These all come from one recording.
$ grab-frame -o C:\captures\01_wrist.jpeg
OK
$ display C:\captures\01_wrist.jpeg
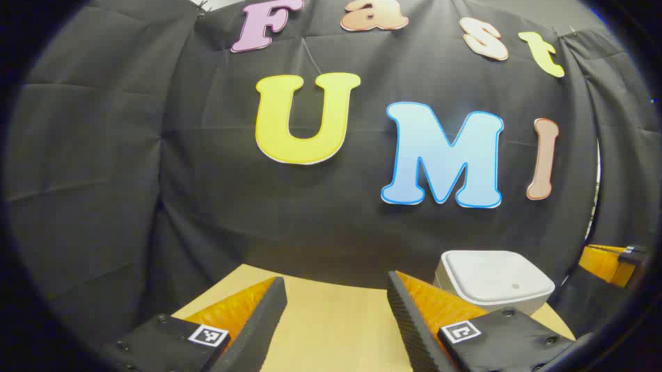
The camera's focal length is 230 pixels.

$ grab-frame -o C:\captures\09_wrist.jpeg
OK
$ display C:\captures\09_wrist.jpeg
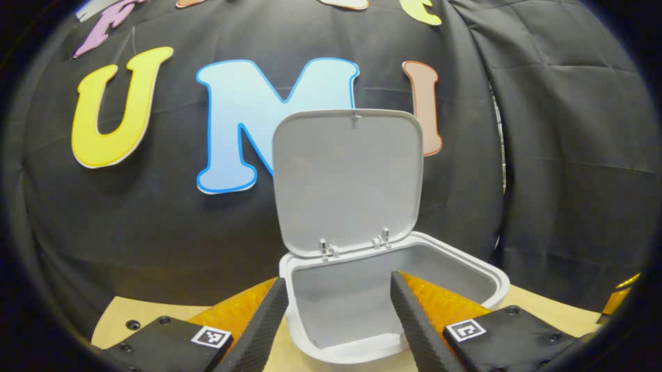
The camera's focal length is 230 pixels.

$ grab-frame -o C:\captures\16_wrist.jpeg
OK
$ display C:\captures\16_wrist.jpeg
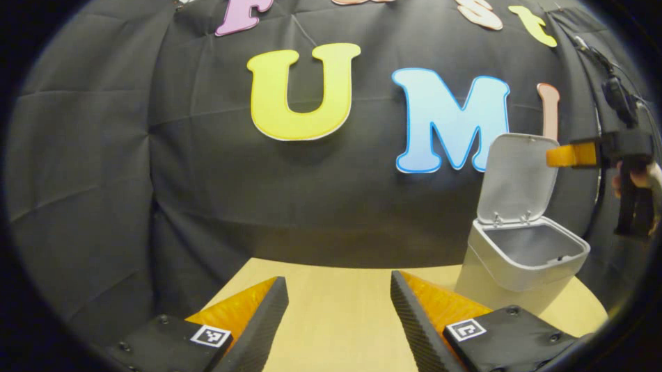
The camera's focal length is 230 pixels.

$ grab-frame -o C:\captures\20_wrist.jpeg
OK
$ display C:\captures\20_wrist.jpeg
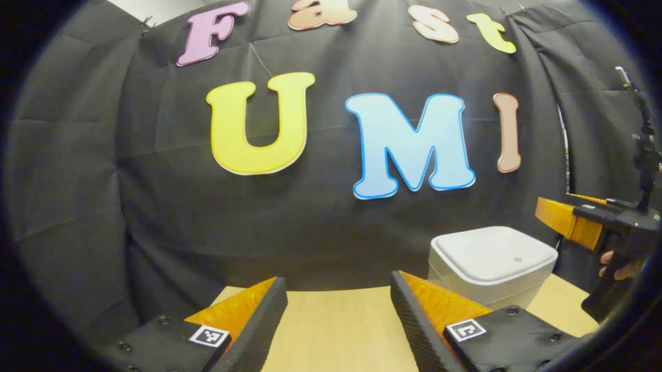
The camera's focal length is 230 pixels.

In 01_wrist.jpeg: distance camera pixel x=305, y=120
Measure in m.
about 0.674 meters

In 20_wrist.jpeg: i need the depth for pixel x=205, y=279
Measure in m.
about 0.668 meters

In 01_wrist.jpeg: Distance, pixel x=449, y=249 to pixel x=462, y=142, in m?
about 0.385 meters

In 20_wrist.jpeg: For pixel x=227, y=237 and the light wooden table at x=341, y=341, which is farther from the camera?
pixel x=227, y=237

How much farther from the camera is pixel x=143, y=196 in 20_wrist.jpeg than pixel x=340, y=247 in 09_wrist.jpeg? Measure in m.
0.303 meters

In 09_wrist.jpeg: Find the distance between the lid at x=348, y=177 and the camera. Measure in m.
about 0.280 meters

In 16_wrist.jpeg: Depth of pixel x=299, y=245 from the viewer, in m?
about 0.681 meters

